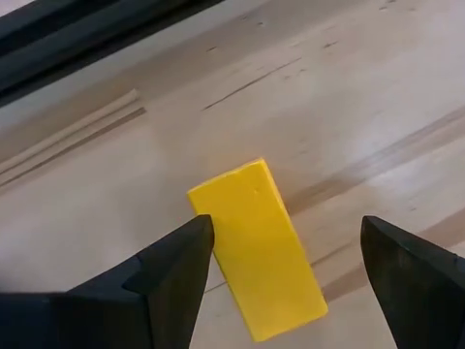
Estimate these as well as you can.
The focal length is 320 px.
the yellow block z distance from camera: 10 cm
